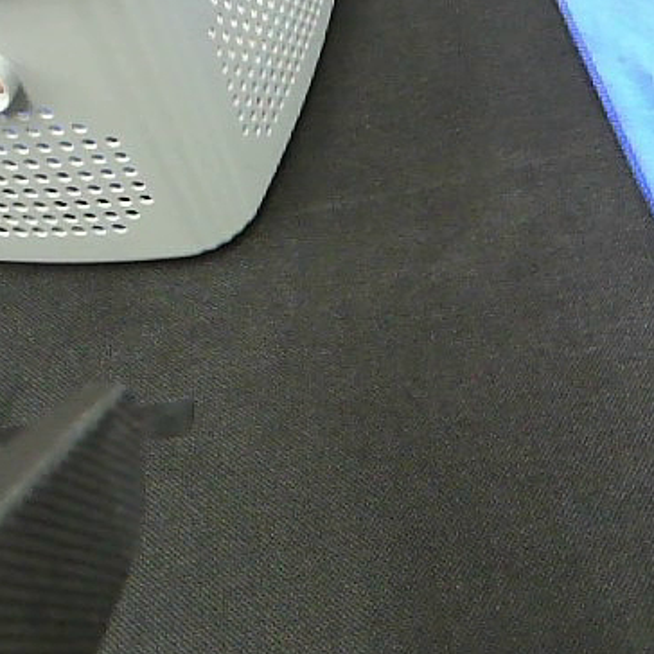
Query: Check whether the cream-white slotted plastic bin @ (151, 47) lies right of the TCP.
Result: no
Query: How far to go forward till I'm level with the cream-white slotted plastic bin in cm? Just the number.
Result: 24.5
